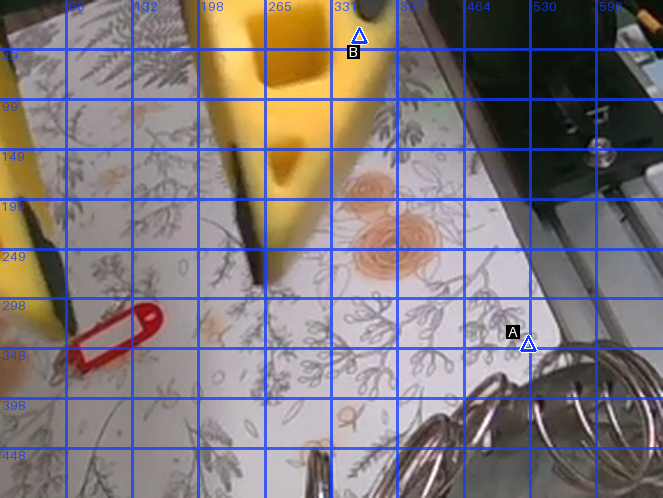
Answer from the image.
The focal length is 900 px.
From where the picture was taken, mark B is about 0.120 metres away.
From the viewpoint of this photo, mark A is 0.352 metres away.
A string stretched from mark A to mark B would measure 0.252 metres.
